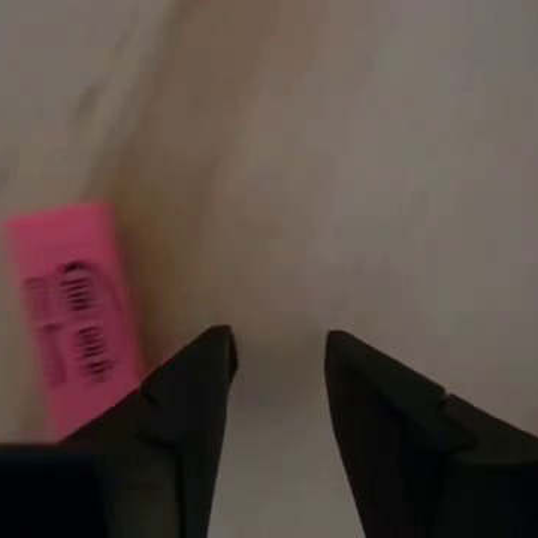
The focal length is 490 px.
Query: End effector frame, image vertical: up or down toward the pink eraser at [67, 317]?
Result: Head up to aim at the pink eraser at [67, 317].
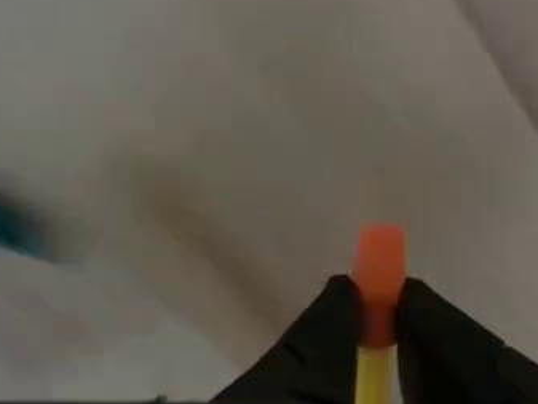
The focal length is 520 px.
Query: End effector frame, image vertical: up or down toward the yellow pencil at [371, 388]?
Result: Head down to aim at the yellow pencil at [371, 388].
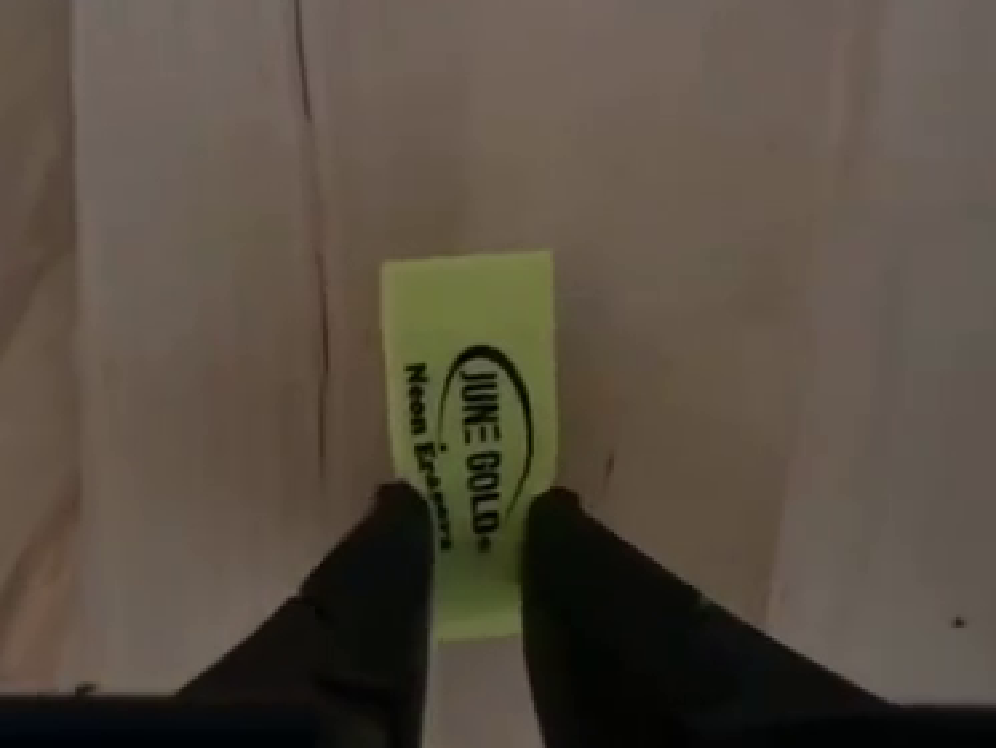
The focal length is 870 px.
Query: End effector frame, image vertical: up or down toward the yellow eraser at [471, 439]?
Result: Head up to aim at the yellow eraser at [471, 439].
